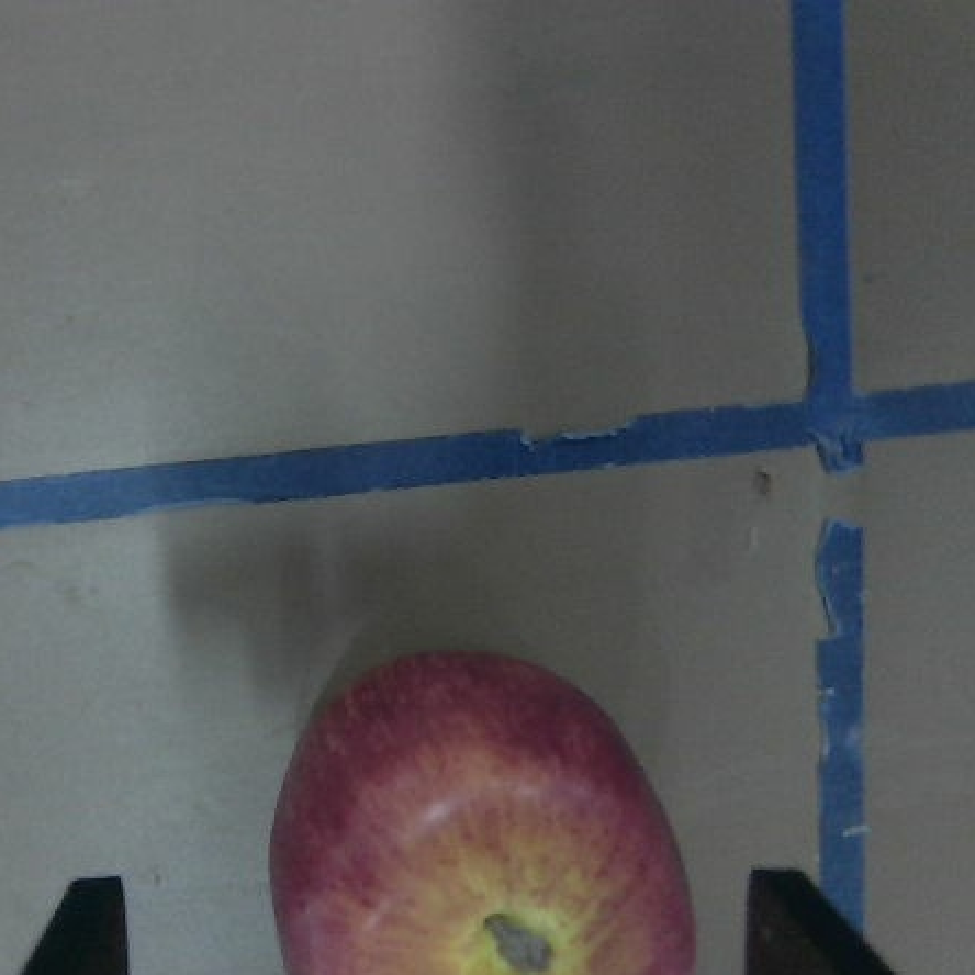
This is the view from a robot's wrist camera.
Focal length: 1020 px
I want to know the distance between the gripper fingertips and the red apple. Round it.
=> 0.01 m
